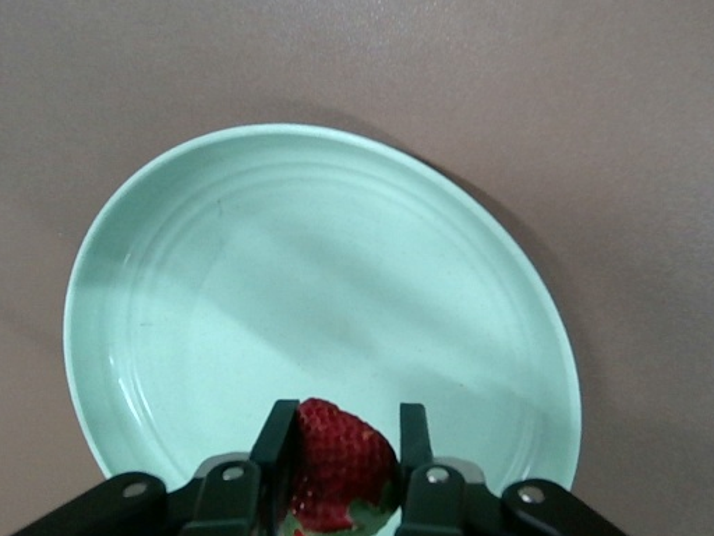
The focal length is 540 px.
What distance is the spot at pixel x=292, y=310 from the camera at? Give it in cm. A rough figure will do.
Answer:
Approx. 22 cm.
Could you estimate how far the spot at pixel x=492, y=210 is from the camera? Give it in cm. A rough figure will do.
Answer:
Approx. 19 cm.
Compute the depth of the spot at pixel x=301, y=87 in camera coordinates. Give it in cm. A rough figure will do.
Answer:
Approx. 20 cm.
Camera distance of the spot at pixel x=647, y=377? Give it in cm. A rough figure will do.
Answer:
Approx. 19 cm.
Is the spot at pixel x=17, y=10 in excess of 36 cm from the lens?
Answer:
No.
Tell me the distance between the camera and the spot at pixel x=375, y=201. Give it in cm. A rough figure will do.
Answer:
Approx. 19 cm.
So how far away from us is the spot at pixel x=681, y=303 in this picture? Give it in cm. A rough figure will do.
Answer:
Approx. 18 cm.
